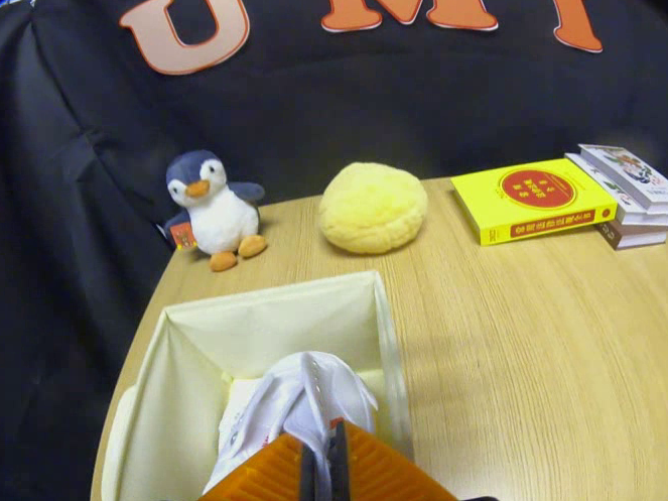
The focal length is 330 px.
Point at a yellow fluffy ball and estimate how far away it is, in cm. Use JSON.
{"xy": [371, 207], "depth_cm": 42.1}
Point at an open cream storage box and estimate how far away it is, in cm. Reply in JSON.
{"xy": [191, 340], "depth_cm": 28.7}
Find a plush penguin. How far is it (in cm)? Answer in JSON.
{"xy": [215, 209], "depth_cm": 49.4}
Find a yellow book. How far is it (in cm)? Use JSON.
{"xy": [532, 201], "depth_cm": 42.4}
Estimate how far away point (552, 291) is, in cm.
36.8
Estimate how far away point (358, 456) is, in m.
0.109
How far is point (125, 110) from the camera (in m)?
0.586
